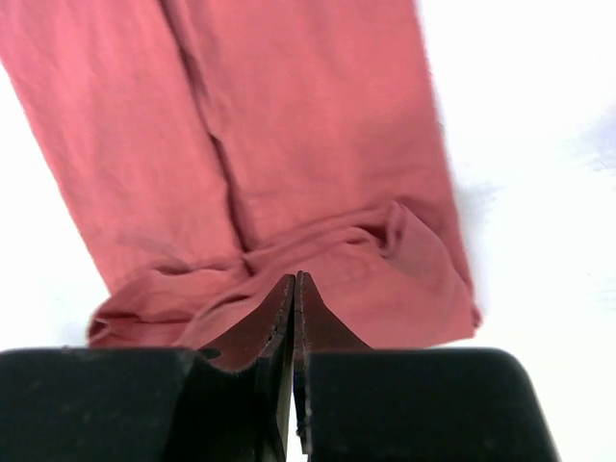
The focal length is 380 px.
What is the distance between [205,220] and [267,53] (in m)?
0.101

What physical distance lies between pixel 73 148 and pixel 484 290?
0.869ft

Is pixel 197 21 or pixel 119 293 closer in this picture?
pixel 197 21

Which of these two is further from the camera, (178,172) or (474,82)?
(178,172)

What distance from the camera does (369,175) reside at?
0.192m

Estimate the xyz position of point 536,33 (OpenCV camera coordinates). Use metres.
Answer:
(0.093, -0.082, 0.154)

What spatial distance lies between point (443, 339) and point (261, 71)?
0.170 metres

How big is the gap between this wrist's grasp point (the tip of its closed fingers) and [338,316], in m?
0.076

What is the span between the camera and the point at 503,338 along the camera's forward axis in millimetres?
200

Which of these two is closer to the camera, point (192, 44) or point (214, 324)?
point (192, 44)

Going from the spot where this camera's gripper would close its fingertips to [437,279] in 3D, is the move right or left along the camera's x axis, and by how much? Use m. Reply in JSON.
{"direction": "right", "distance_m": 0.070}

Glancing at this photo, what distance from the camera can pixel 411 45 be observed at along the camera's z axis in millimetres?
167

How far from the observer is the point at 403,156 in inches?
7.24

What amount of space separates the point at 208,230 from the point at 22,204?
166 millimetres

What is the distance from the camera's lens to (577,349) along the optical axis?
0.622 feet

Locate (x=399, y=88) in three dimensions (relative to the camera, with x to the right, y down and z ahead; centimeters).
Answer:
(4.1, -6.7, 17.4)

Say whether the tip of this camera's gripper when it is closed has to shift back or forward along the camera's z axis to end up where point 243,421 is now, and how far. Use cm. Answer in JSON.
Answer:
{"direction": "back", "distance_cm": 9.5}

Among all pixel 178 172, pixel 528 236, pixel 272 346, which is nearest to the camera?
pixel 272 346

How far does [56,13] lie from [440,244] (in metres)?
0.251

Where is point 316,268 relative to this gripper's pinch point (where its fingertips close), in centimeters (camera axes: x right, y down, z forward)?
(0.9, 0.0, 6.4)

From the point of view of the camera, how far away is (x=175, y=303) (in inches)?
10.04

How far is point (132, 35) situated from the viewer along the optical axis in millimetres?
207

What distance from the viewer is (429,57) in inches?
6.66

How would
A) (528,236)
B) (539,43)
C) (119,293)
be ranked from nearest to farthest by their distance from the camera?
(539,43) < (528,236) < (119,293)

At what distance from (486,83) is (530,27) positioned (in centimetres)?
2.5

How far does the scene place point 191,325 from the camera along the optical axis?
9.92 inches

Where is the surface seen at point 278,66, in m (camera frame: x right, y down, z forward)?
(-0.016, -0.083, 0.189)
